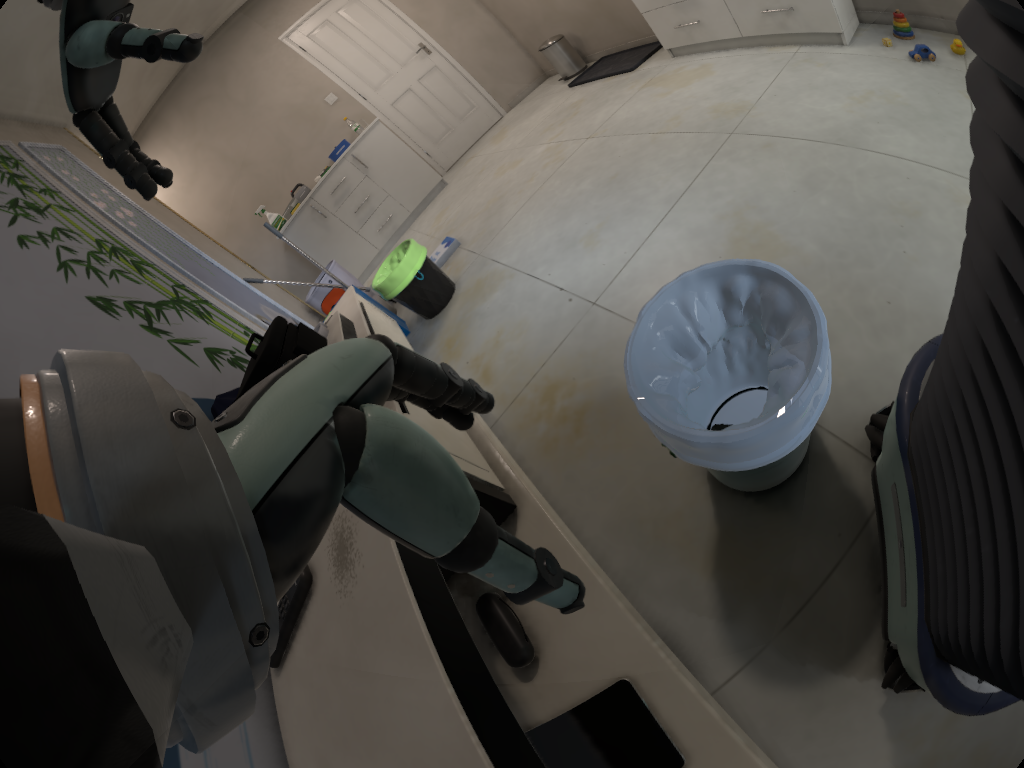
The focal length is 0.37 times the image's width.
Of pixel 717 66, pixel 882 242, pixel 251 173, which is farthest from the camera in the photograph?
pixel 251 173

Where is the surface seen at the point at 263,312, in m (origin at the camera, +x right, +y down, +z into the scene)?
(-1.133, -0.326, 1.469)

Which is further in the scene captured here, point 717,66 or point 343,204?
point 343,204

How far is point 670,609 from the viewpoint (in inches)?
20.03

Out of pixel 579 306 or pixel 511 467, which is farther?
pixel 579 306

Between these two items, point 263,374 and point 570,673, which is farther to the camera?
point 263,374

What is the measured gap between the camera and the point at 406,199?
263.0 cm

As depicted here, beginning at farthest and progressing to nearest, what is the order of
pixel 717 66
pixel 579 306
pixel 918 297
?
pixel 717 66, pixel 579 306, pixel 918 297

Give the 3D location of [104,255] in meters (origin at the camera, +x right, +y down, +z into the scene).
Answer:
(-1.330, -0.419, 0.680)

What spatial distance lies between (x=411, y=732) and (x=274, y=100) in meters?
3.643

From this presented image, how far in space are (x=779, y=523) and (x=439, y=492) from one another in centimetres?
60.7

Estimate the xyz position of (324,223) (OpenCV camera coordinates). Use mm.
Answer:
(-1388, -1188, 2427)

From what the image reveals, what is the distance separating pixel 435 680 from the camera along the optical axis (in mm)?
211

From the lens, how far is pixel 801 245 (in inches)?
24.76

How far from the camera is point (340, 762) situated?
0.684 feet

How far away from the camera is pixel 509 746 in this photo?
0.179 meters

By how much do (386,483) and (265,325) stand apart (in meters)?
1.648

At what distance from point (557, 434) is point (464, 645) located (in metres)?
0.618

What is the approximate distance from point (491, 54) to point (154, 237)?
10.421 feet

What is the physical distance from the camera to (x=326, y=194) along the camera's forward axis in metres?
2.334

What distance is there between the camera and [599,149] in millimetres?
1414

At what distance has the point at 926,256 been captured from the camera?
1.317 feet

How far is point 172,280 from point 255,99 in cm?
228.7
